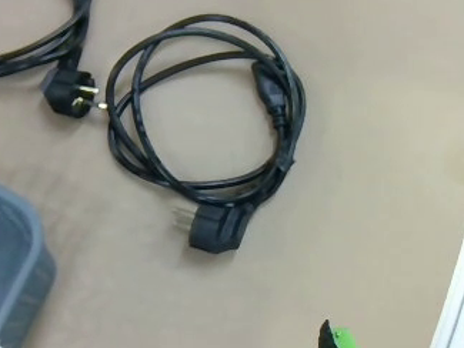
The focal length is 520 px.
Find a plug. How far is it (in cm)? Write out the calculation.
Position in the image: (67, 87)
Edge pixels: (63, 115), (74, 69)
Size in pixels = √((74 − 63)² + (115 − 69)²) = 47 px
Actual size ≈ 3.7 cm
Distance from the camera = focal length × actual size ÷ size in pixels = 520 × 3.7 ÷ 47 = 40.9 cm
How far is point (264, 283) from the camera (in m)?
0.39
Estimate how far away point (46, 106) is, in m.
0.40
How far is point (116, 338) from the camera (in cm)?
37.5
